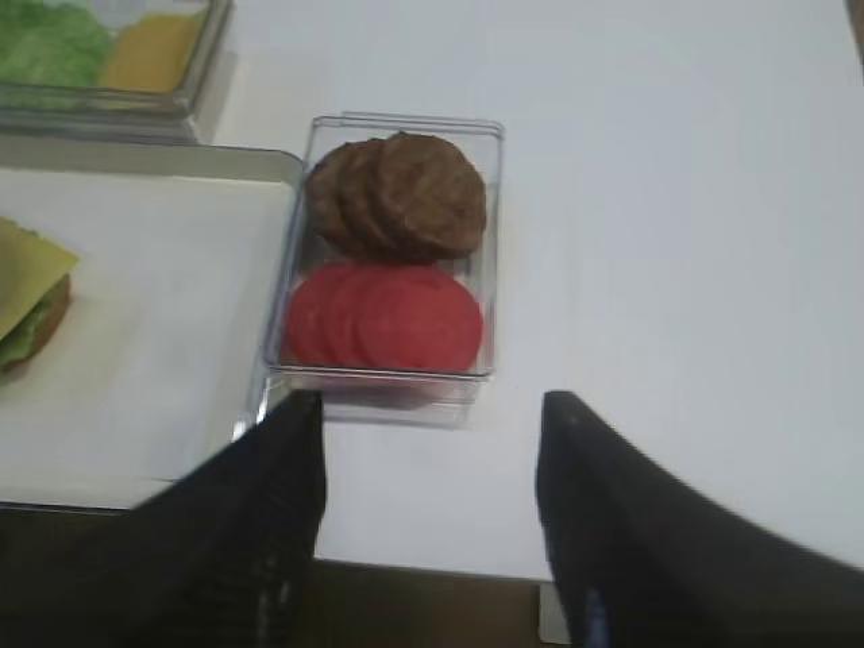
**Question:** Where does the cheese slice near (34, 262) sit laterally compared with the fingertips, in centimetres?
**Answer:** left: 23.8

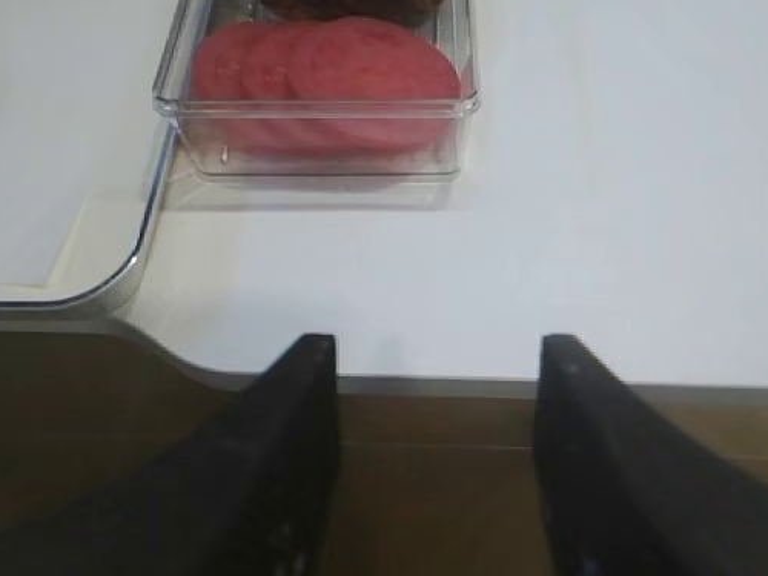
**Question:** Where does the patty-and-tomato container near (212, 126) sit laterally compared with the fingertips, in centimetres?
**Answer:** left: 9.3

